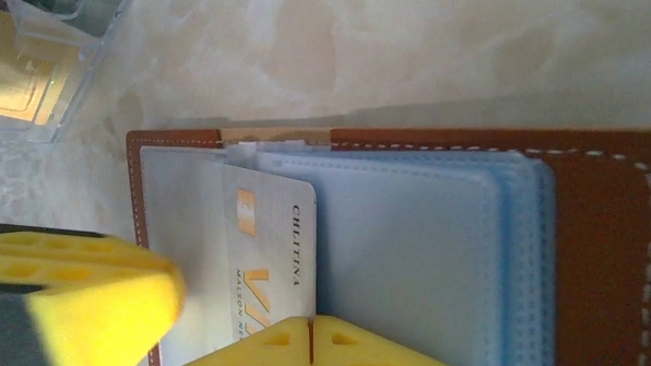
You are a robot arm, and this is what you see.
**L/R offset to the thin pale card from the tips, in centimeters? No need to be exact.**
left by 1 cm

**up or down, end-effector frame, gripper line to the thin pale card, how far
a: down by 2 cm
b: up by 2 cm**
b

